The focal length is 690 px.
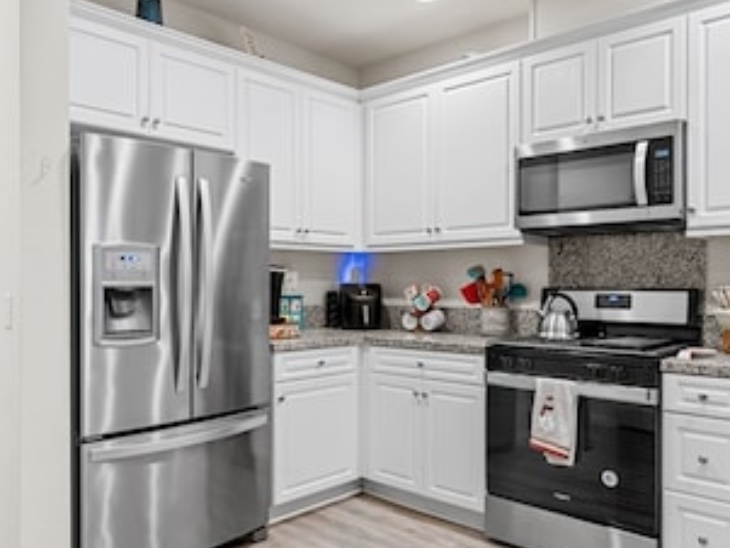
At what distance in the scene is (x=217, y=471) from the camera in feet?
9.77

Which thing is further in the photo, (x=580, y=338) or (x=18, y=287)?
(x=580, y=338)

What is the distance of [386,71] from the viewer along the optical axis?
481 cm

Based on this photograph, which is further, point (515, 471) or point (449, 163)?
point (449, 163)

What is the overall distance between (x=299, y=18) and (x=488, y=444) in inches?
102

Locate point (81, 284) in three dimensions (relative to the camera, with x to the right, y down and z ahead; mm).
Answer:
(-1073, 44, 2555)

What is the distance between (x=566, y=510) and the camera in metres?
2.96

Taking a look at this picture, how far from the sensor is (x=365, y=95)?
4302mm

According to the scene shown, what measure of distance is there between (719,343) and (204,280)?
90.7 inches

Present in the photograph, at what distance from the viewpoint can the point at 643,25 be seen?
3.14m

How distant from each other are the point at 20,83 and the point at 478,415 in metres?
2.42

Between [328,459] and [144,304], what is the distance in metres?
1.45

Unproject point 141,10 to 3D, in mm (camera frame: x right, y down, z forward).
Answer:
(-1065, -1241, 3285)

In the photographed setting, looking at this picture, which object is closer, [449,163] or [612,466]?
[612,466]

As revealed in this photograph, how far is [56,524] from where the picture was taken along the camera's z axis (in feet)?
8.07

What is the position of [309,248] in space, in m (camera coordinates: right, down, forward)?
(-0.34, -0.14, 4.07)

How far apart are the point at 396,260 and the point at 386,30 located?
142cm

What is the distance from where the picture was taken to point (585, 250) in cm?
365

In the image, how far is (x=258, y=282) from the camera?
3.23m

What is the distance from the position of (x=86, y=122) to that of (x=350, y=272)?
2.11 meters

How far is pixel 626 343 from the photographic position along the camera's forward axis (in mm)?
3099

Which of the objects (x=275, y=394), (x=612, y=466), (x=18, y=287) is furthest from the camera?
(x=275, y=394)

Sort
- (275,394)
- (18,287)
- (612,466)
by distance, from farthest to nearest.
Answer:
(275,394) > (612,466) > (18,287)
